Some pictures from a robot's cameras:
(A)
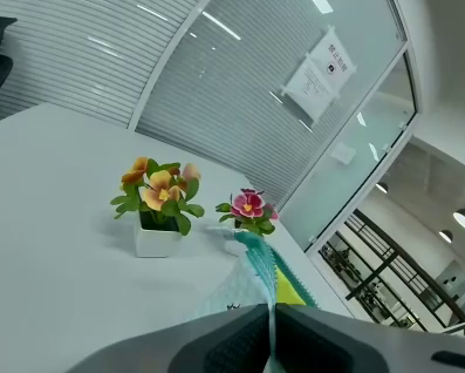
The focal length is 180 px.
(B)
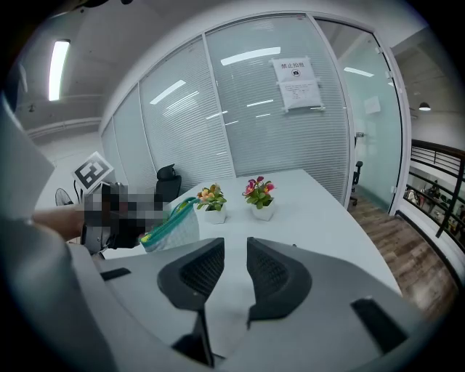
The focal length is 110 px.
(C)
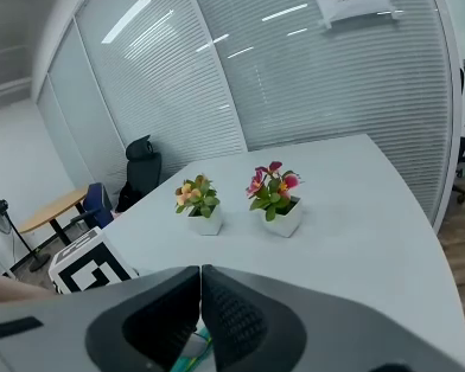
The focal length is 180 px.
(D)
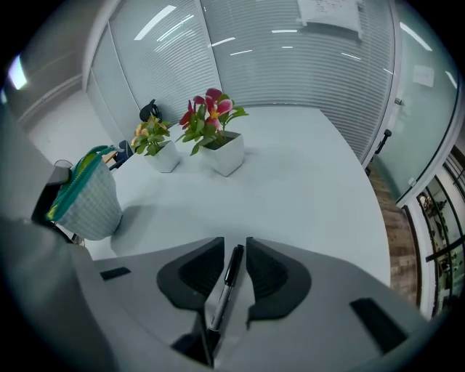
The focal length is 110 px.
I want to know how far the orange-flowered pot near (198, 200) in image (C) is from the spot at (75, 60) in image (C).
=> 197.8 cm
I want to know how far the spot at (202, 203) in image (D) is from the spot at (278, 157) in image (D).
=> 18.4 cm
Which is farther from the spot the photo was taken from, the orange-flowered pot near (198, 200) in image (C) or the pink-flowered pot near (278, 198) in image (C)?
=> The orange-flowered pot
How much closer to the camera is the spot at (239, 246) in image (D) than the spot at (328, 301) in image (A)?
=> 22.9 cm
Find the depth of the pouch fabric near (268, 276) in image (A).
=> 11.4 cm
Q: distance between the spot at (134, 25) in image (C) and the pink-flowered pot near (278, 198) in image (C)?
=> 134.0 cm
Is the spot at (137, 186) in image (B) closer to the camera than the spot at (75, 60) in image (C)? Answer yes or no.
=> No
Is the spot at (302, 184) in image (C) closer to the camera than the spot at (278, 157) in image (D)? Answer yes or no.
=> No
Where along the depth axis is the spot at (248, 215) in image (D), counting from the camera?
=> 15.6 cm
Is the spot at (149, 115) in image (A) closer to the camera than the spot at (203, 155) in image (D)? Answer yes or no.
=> No
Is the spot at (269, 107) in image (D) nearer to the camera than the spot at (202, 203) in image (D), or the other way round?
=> The spot at (202, 203) in image (D)
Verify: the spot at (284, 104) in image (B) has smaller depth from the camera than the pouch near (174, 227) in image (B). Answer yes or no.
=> No
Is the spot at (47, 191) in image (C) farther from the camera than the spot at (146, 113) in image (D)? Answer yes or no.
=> Yes
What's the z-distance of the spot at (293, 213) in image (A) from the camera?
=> 222.0 cm
